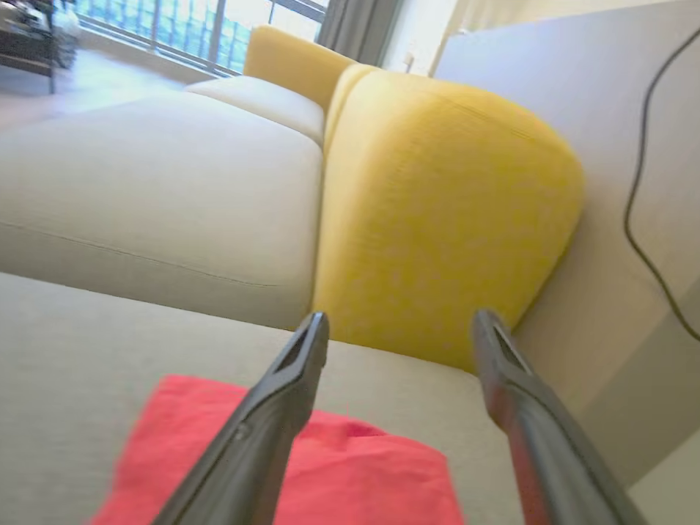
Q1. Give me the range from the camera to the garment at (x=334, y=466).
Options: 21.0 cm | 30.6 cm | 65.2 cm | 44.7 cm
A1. 21.0 cm

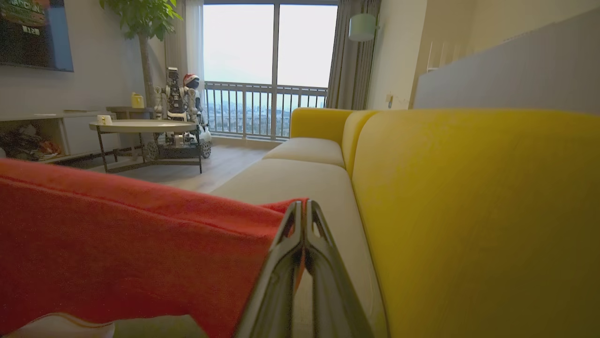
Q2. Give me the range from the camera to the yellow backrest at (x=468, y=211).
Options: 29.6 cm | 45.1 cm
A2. 29.6 cm

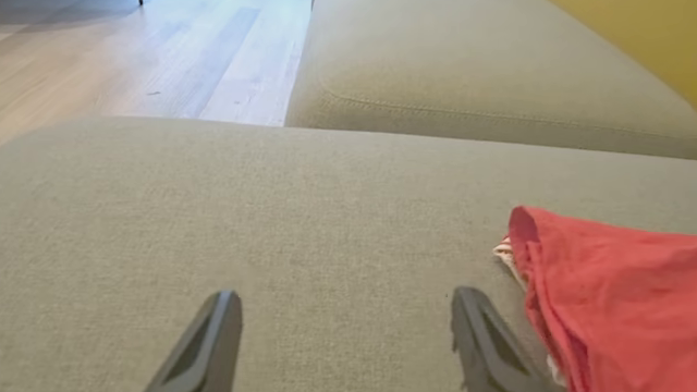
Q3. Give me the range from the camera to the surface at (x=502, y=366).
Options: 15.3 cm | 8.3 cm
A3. 8.3 cm

